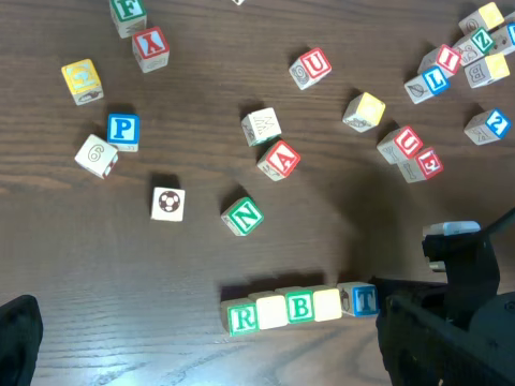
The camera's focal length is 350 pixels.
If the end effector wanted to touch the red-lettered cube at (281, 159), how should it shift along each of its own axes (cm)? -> 7.9 cm to the right / 5.7 cm down / 27.5 cm forward
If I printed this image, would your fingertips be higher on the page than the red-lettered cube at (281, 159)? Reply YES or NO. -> NO
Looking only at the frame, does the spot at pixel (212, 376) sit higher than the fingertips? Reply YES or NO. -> NO
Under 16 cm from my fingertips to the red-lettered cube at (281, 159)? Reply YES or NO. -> NO
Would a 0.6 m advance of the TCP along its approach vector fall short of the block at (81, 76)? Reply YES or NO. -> NO
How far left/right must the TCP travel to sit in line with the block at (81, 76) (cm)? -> 12.3 cm to the left
